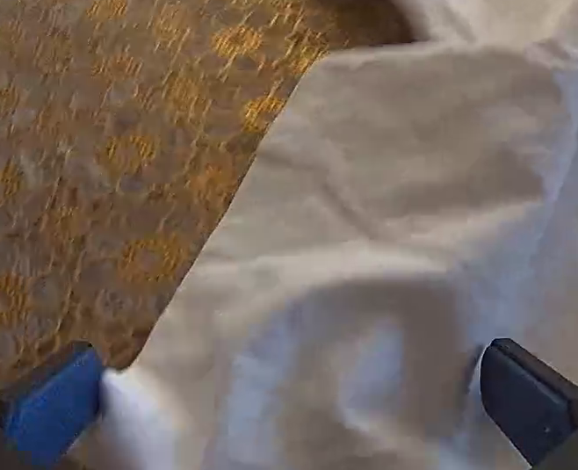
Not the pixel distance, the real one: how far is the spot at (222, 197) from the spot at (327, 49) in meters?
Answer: 0.07
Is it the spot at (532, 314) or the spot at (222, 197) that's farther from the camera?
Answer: spot at (222, 197)
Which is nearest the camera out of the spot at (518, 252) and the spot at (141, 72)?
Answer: spot at (518, 252)
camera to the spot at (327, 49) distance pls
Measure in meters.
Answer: 0.23
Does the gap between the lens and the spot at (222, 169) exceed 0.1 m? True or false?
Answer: True
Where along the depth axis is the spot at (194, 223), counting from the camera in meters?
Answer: 0.19
